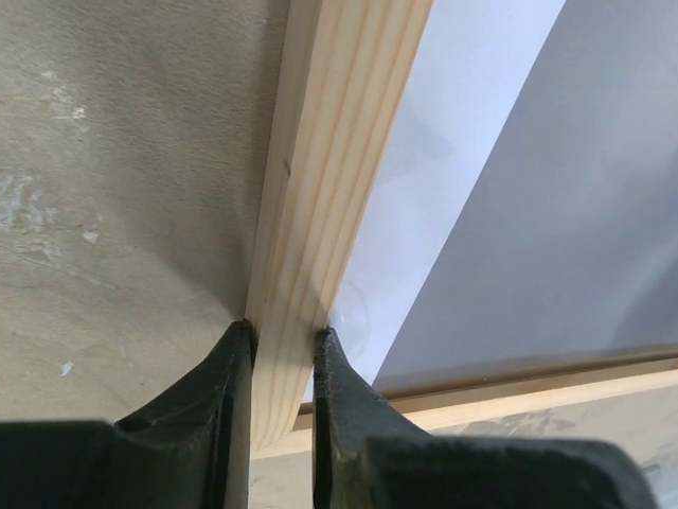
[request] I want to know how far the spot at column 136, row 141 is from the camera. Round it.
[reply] I'd say 4 in.
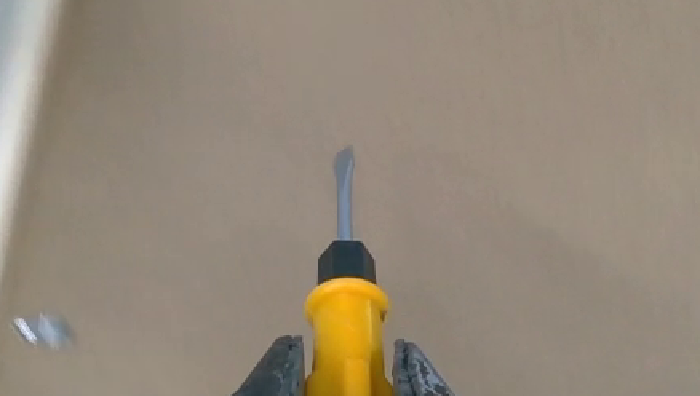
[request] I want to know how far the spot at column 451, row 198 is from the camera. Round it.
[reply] I'd say 10 in.
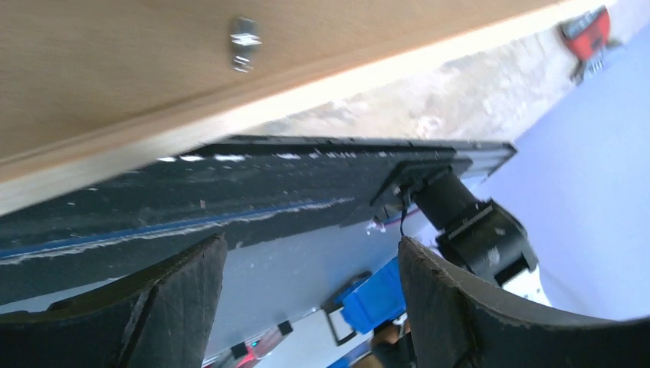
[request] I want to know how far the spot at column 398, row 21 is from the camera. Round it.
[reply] I'd say 7 in.
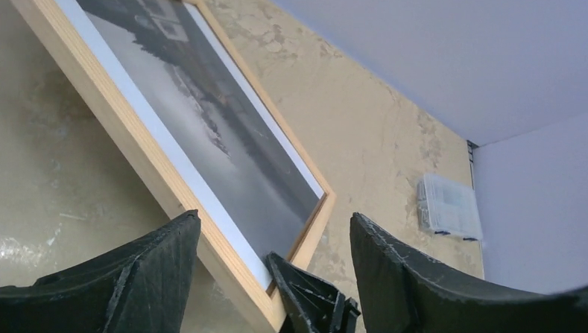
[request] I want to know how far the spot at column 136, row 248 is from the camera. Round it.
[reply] I'd say 4 in.
